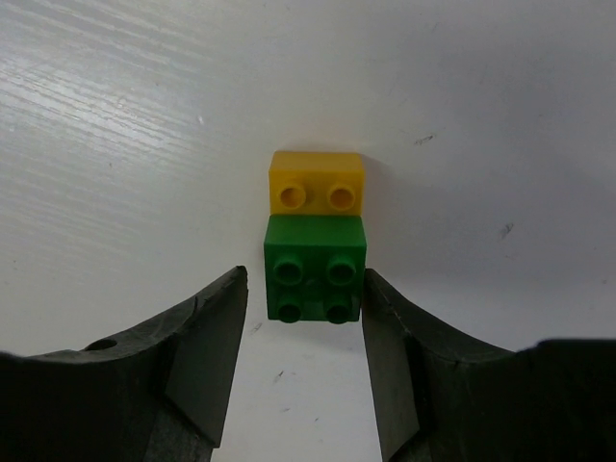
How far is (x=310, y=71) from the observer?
124 millimetres

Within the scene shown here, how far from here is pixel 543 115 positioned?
130 millimetres

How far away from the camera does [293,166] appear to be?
12.5cm

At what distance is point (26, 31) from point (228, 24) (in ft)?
0.211

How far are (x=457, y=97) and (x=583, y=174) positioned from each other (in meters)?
0.060

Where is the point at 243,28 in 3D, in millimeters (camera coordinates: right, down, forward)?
(-22, -63, 117)

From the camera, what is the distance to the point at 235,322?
126 mm

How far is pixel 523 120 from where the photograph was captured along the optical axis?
0.131 m

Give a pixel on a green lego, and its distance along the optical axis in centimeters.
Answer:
[317,269], 12.1 centimeters

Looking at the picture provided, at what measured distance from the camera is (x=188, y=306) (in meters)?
0.102

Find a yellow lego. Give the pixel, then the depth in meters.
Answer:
(317, 184), 0.125 meters

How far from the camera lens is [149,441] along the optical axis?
6.9 centimetres

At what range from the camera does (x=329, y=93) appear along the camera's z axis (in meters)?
0.127

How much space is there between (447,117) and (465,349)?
8.8 cm

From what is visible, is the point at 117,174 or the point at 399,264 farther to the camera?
the point at 399,264

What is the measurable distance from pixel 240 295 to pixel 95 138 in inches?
3.05

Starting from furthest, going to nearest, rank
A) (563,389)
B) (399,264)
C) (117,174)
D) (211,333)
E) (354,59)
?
(399,264) → (117,174) → (354,59) → (211,333) → (563,389)

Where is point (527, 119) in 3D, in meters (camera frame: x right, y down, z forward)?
(0.074, -0.038, 0.131)

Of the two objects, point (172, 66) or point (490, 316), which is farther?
point (490, 316)
